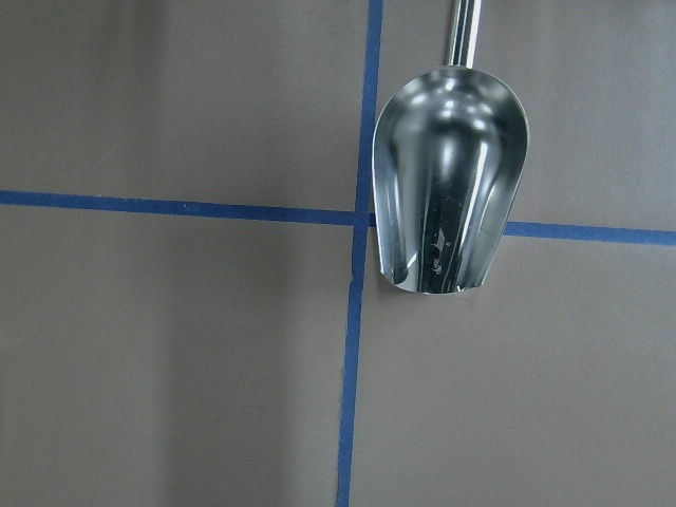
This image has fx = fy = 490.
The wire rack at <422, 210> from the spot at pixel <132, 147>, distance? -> I can't tell, because I don't see any wire rack.
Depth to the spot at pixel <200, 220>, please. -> Approximately 35.1 cm.
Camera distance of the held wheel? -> I don't see the held wheel anywhere in the frame.
